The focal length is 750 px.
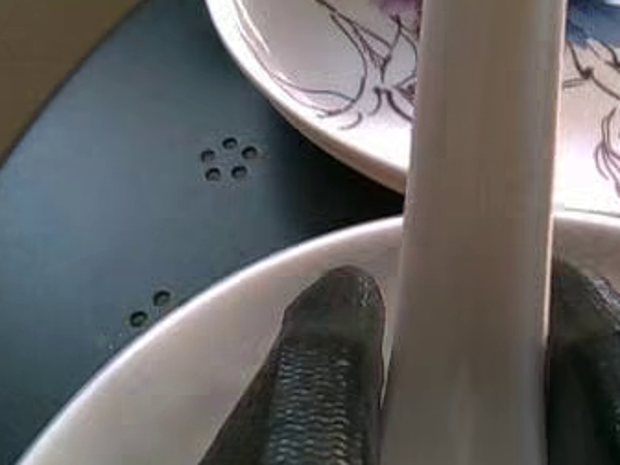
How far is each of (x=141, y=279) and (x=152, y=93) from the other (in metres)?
0.067

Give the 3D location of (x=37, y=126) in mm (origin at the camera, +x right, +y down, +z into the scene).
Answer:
(-78, -31, 225)

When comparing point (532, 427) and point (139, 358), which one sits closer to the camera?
point (532, 427)

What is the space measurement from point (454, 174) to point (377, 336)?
0.97 inches

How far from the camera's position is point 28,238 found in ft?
0.655

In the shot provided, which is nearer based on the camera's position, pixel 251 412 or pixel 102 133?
pixel 251 412

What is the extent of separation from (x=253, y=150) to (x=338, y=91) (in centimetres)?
3.0

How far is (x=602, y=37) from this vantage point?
7.81 inches

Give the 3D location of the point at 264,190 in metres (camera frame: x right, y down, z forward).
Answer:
(-0.011, -0.011, 0.196)

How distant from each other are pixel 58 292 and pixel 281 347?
12.5 cm

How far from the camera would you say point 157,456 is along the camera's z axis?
0.124m

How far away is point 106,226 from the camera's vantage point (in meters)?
0.198

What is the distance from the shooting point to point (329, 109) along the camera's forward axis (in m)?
0.186

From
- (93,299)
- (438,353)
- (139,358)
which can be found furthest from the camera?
(93,299)

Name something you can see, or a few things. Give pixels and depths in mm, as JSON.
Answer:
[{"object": "white spoon", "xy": [478, 174], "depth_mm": 93}]

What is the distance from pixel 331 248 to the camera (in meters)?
0.134

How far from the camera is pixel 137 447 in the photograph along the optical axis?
0.123m

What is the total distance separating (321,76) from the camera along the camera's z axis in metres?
0.195
